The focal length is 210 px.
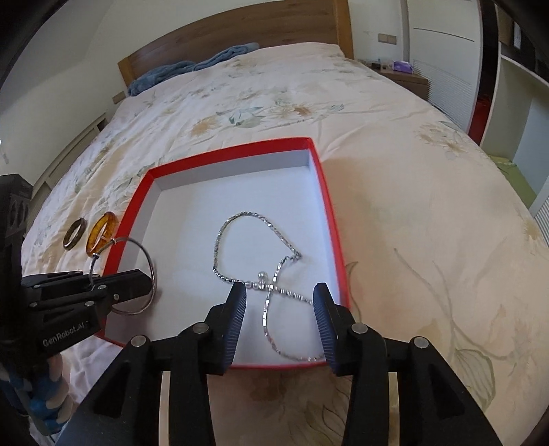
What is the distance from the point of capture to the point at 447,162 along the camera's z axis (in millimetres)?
192

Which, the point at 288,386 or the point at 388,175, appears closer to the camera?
the point at 288,386

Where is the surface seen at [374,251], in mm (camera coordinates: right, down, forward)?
(75, 14, 157)

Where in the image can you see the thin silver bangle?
(153,277)

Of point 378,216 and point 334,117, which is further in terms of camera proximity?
point 334,117

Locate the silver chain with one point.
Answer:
(260, 270)

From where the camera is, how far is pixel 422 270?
13.8 centimetres

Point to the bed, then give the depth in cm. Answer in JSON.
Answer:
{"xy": [411, 171], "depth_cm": 19.5}

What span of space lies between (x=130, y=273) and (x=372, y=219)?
8.41 inches

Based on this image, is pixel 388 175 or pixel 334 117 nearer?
pixel 388 175

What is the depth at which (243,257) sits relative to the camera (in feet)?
0.598

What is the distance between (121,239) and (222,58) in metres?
1.274

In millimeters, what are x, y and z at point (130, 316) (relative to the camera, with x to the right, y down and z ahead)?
(-147, 81, 159)

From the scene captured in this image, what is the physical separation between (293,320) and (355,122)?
0.967ft

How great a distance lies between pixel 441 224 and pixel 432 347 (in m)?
0.142

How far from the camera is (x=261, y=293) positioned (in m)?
0.160

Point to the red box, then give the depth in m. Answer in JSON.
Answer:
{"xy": [329, 219], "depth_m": 0.155}

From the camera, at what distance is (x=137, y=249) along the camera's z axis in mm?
199

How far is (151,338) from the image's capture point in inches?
5.76

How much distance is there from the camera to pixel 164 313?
0.525ft

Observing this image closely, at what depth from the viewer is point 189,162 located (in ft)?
0.737
